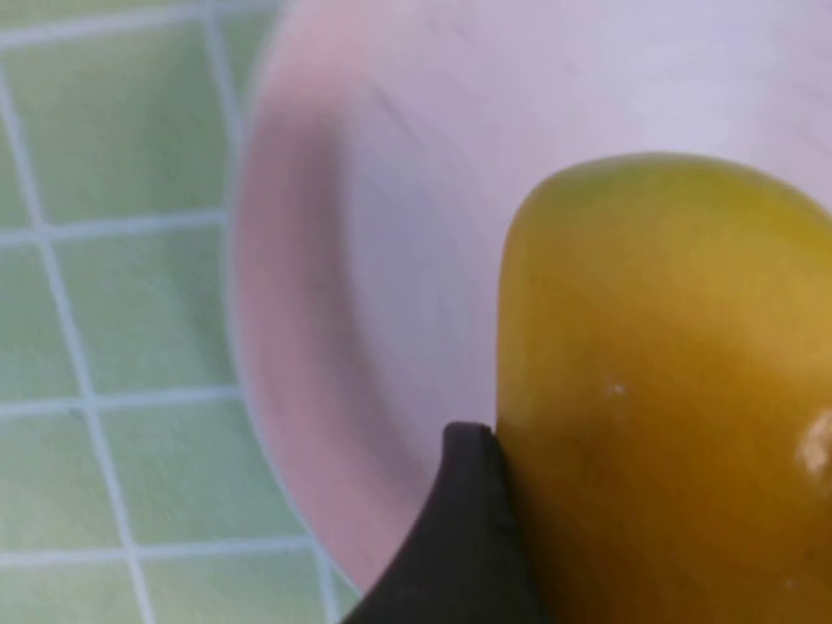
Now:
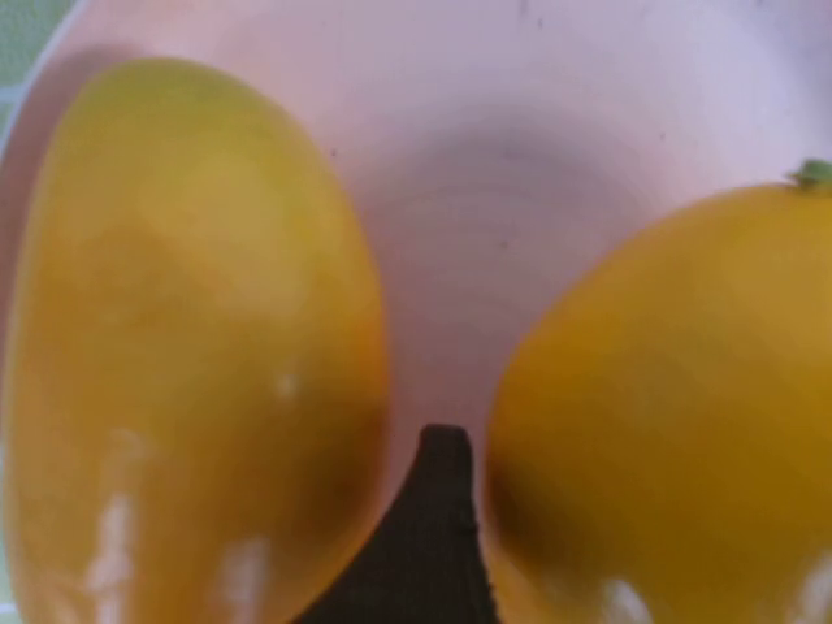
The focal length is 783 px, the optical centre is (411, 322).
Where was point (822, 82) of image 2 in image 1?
out of view
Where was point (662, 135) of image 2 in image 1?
out of view
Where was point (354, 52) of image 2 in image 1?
out of view
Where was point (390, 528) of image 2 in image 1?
on the gripper
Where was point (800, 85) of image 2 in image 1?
out of view
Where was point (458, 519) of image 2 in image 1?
on the gripper
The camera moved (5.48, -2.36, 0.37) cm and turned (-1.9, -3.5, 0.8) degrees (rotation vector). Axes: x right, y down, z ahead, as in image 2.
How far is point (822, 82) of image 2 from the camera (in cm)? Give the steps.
Match in image 1: out of view, so can't triangulate
Depth by eye ≈ 13.2 cm
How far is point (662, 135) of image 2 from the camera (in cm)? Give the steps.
Match in image 1: out of view, so can't triangulate
Depth by eye ≈ 14.1 cm
